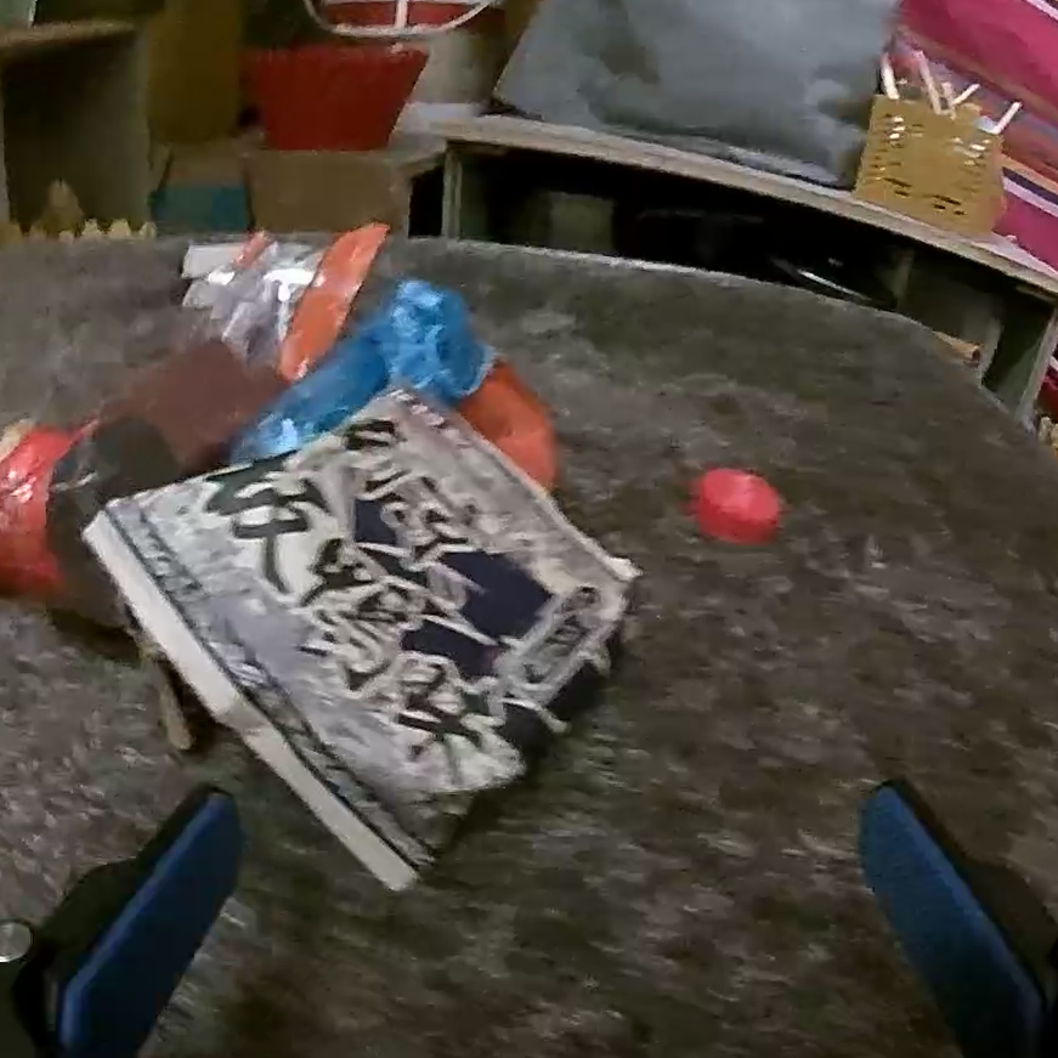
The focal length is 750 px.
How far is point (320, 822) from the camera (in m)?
0.15
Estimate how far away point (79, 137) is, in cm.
66.5
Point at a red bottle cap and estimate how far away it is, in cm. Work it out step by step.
Position in the image: (737, 503)
Edge pixels: (691, 498), (781, 513)
Apparent span = √((781 - 691)² + (513 - 498)²) = 91 px
True span ≈ 3.1 cm
Distance = focal length × true span / apparent span = 750 × 3.1 / 91 = 25.5 cm
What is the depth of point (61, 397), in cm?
27.6
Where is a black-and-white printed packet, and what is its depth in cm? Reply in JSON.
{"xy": [374, 620], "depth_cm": 14.4}
